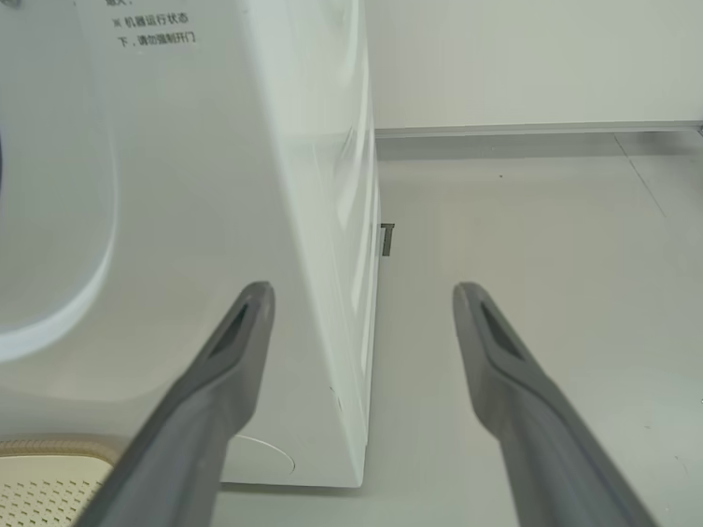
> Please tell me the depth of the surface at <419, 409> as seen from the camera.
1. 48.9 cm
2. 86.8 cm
1
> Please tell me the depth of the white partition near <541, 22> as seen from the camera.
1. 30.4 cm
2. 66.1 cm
2
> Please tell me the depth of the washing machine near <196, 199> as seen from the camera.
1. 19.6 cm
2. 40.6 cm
1
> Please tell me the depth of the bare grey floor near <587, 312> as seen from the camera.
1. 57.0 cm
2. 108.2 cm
1
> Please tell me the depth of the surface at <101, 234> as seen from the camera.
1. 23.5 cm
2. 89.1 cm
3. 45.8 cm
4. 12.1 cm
1
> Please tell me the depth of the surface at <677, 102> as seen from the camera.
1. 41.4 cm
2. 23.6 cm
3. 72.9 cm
3
